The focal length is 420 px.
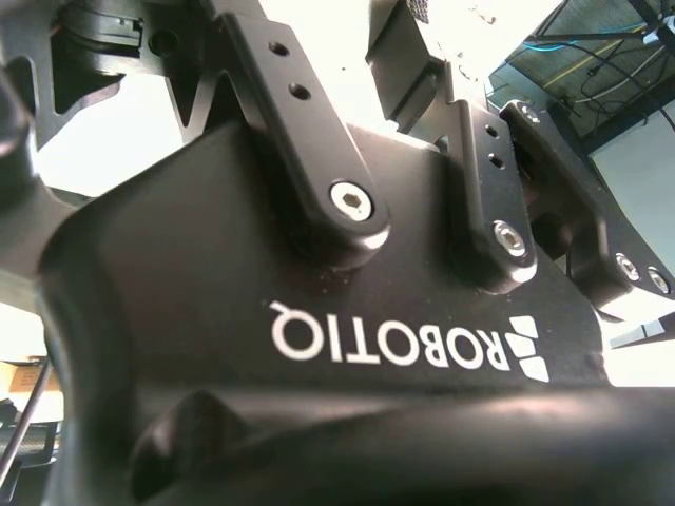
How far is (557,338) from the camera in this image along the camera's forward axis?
3.23 inches

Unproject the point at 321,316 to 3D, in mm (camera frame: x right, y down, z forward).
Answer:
(-2, 10, 64)

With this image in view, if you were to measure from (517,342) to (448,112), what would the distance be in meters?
0.063

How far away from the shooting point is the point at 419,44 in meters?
0.129

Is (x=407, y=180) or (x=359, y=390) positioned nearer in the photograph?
(x=359, y=390)

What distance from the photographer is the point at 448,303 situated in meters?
0.076

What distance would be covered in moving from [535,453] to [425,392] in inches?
0.64

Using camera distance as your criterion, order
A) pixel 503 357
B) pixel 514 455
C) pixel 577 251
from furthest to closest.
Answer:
pixel 577 251 > pixel 503 357 > pixel 514 455

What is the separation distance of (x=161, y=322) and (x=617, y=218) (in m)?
0.112

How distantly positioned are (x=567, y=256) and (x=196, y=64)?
0.364ft

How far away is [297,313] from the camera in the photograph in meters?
0.063

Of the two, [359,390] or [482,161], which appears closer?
[359,390]

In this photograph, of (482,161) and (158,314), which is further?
(482,161)

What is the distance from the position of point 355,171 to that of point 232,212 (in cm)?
2.2

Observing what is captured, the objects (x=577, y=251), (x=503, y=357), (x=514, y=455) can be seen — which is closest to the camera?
(x=514, y=455)

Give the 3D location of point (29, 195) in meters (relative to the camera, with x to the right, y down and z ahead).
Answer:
(-0.050, -0.009, 0.068)

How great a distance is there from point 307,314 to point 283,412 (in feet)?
0.050

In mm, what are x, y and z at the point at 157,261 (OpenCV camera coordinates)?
(-25, 2, 59)

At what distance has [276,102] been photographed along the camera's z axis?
76 millimetres

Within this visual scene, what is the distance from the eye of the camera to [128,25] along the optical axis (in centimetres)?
10.6

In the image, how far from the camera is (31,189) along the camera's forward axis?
0.068 m

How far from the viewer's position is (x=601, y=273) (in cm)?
9.8

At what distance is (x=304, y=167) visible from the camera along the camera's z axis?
69 mm
